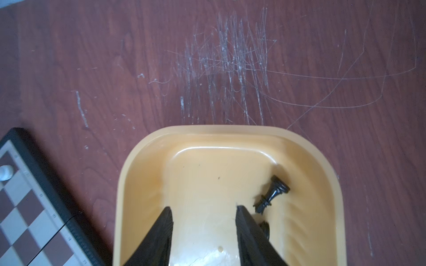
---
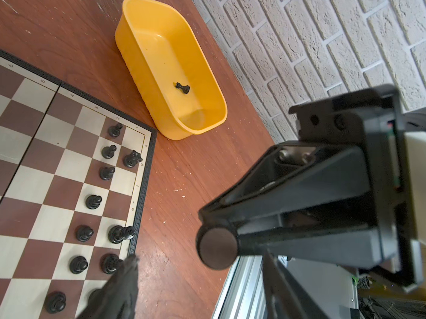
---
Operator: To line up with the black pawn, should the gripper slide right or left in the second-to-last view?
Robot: right
